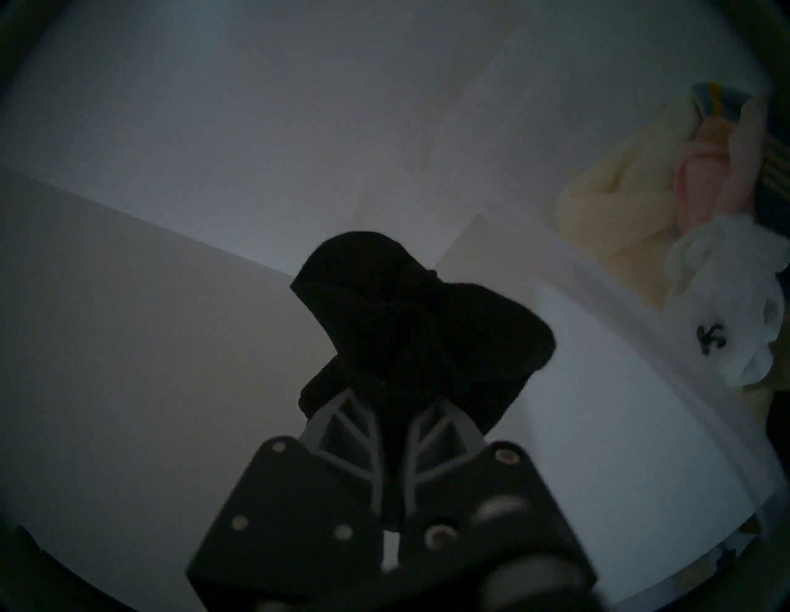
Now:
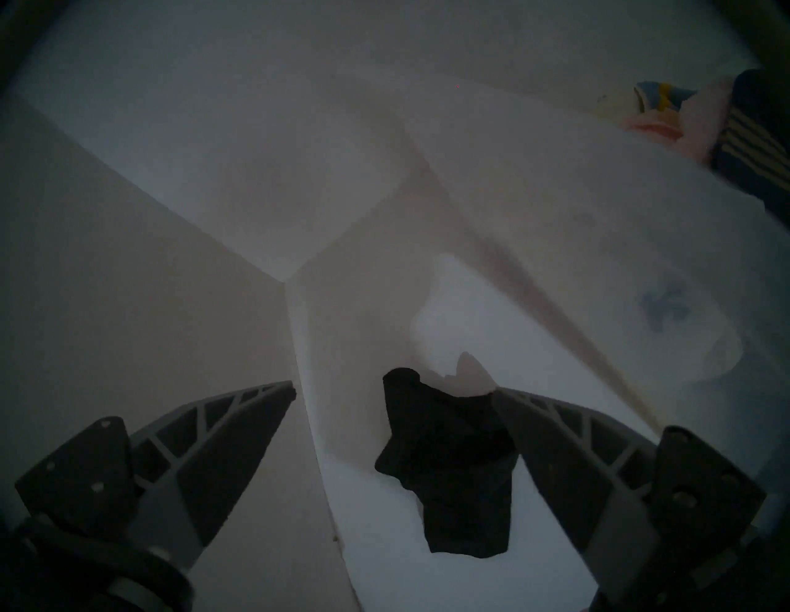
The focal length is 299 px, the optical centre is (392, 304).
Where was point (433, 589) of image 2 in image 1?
hidden
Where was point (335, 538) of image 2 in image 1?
hidden
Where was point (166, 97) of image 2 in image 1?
[273, 191]
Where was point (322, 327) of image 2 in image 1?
hidden
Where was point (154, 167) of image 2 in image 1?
[277, 248]
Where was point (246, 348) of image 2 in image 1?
hidden
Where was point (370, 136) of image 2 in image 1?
[449, 174]
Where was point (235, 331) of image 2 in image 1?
hidden
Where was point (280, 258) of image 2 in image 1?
hidden
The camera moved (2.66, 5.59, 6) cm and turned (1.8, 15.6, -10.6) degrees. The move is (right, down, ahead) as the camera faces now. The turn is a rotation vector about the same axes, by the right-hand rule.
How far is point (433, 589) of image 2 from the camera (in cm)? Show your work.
Match in image 1: hidden, so can't triangulate
Depth ≈ 21.1 cm
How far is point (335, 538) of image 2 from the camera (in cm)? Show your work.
Match in image 1: hidden, so can't triangulate
Depth ≈ 27.4 cm
